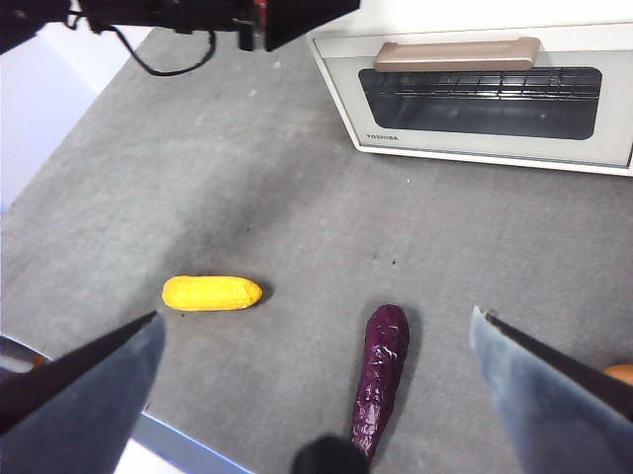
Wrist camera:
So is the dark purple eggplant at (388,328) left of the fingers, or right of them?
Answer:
Right!
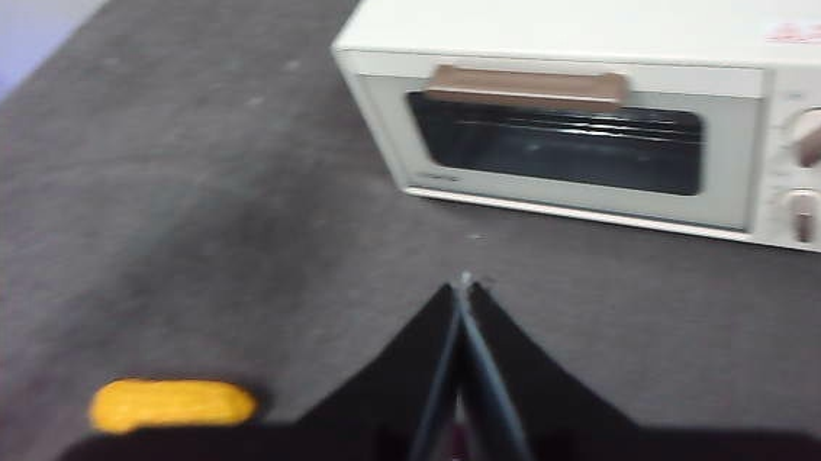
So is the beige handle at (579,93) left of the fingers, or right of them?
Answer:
Right!
